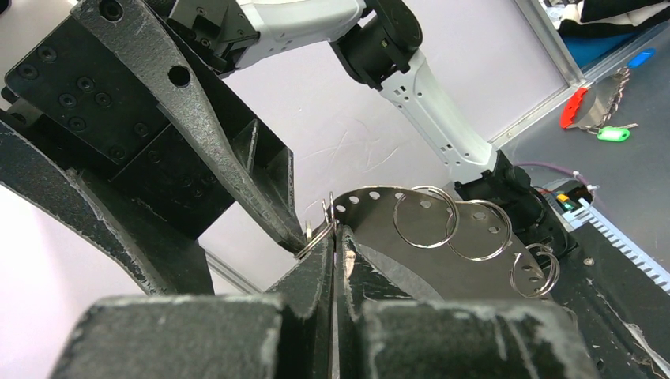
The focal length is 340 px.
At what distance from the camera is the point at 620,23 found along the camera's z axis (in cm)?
65.1

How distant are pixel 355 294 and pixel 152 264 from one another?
0.265ft

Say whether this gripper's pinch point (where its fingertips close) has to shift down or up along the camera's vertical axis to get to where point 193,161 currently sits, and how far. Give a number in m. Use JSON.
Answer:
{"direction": "up", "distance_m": 0.033}

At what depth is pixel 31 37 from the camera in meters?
0.188

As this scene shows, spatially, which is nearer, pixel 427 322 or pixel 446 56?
pixel 427 322

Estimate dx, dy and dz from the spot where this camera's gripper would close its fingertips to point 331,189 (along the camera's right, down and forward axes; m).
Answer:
(-0.022, -0.021, 0.751)

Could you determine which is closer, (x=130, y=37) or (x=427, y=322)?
(x=427, y=322)

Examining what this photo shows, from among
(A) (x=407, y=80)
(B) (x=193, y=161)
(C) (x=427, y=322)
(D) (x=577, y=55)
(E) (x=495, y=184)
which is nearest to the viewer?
(C) (x=427, y=322)

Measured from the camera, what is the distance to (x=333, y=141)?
83.7 cm

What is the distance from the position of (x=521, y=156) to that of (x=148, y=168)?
0.708 m

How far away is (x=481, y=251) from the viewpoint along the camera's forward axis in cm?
17.6

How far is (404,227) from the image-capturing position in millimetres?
172

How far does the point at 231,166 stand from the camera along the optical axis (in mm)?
121

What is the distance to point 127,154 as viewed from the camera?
0.154 meters

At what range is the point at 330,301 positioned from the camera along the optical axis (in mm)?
80

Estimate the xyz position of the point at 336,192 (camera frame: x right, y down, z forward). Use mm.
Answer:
(-9, 4, 903)

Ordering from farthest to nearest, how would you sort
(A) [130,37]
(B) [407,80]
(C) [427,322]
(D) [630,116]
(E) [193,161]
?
(D) [630,116] → (B) [407,80] → (E) [193,161] → (A) [130,37] → (C) [427,322]

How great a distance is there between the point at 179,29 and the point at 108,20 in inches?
4.48

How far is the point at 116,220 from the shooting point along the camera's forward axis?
12.4 centimetres

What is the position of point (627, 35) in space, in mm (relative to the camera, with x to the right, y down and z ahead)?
(576, -312, 679)

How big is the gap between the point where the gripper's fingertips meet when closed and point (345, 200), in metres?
0.024

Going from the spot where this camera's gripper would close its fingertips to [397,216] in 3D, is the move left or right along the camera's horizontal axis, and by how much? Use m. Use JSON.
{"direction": "right", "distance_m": 0.030}

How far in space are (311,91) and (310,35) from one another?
0.421 meters

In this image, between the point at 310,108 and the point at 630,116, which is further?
the point at 310,108

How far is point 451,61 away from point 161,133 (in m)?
0.708

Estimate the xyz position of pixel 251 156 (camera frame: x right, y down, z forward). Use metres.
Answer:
(-0.038, -0.015, 0.146)

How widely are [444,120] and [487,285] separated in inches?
12.29
